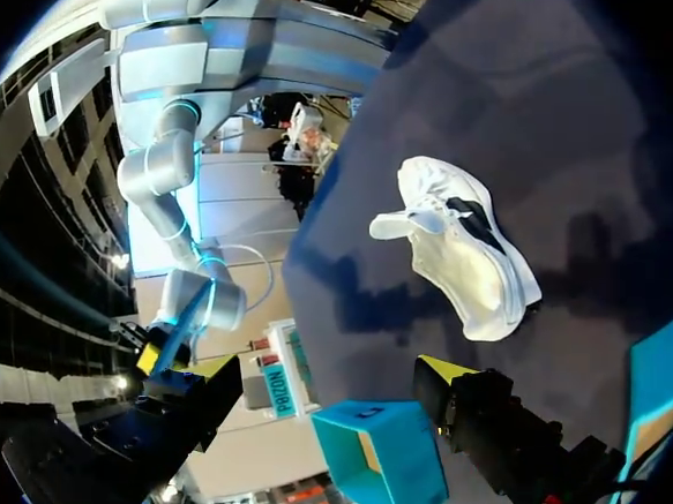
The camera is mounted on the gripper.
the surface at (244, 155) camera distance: 286.2 cm.
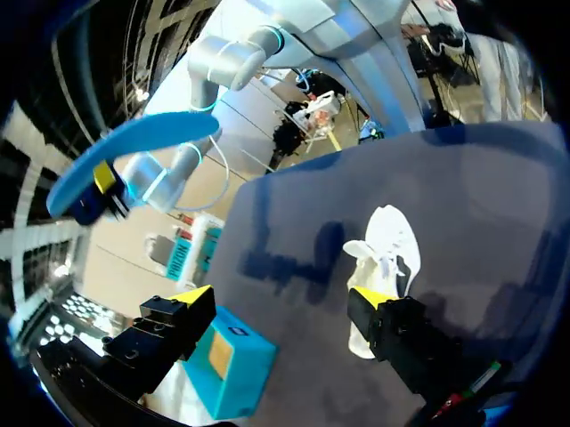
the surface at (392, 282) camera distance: 23.1 cm.
